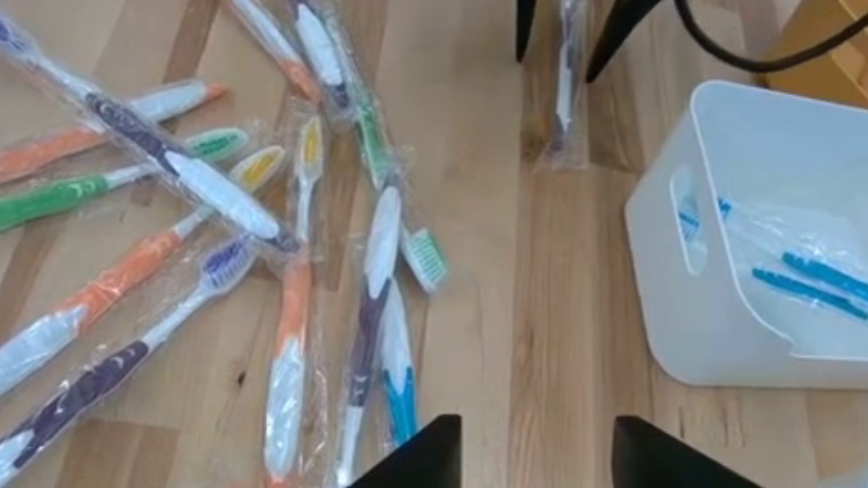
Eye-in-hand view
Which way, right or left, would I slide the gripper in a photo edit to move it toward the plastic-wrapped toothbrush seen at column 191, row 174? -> Left.
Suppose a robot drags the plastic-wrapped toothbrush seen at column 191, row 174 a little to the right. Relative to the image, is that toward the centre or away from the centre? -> Toward the centre.
